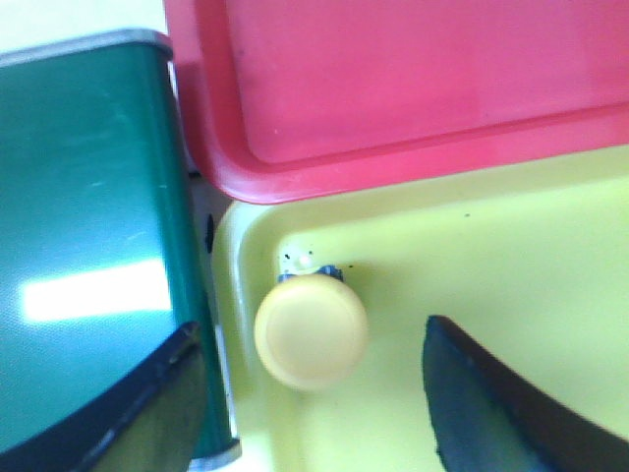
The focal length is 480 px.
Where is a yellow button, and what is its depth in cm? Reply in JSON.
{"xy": [311, 320], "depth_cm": 16.2}
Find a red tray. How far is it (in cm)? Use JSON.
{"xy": [321, 97], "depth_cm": 24.3}
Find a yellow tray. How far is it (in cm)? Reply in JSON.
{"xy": [514, 251], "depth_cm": 23.7}
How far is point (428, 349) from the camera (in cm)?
10.9
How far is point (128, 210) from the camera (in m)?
0.17
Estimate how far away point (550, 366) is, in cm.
23.4
